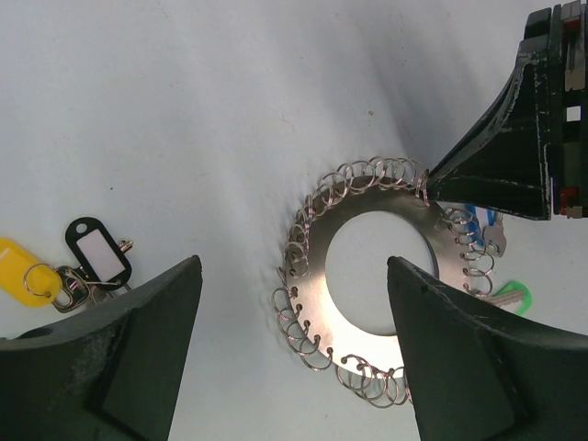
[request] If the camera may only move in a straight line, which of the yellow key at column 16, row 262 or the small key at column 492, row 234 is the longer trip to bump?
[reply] the small key
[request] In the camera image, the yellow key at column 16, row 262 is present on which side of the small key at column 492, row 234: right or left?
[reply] left
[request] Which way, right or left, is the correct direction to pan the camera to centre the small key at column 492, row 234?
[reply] right
